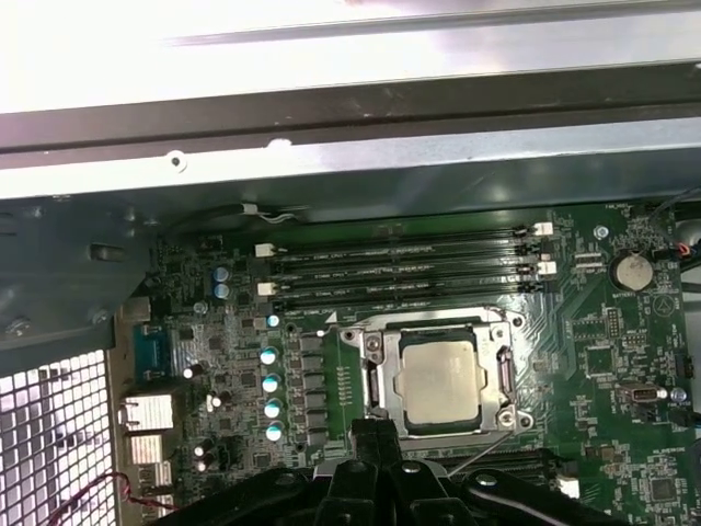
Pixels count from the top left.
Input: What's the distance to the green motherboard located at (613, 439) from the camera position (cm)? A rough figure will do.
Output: Approx. 24 centimetres
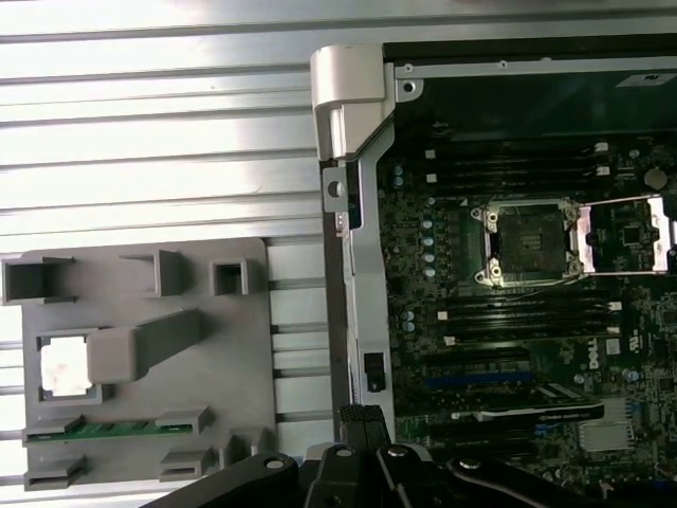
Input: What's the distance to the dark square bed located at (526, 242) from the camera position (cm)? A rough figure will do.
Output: Approx. 36 centimetres
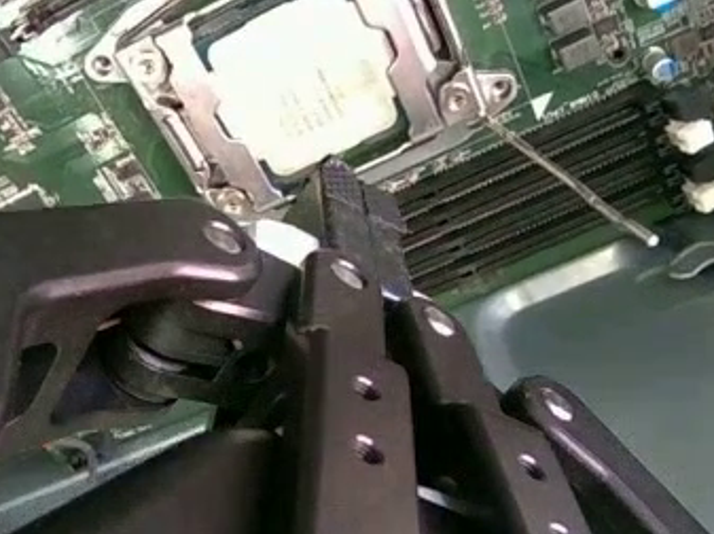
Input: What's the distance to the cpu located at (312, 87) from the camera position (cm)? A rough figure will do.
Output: Approx. 22 centimetres
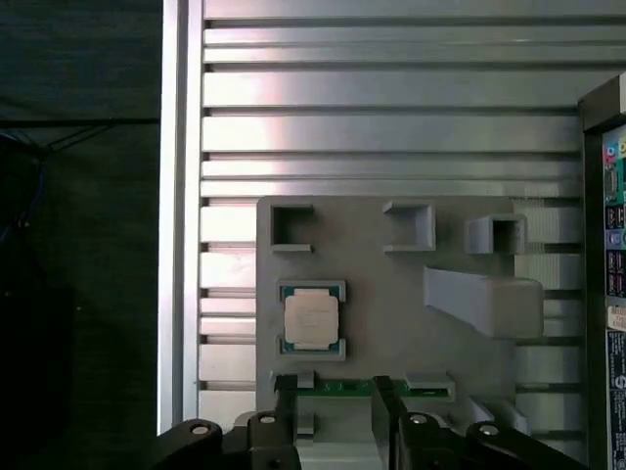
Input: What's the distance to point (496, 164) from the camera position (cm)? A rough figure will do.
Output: Approx. 33 centimetres
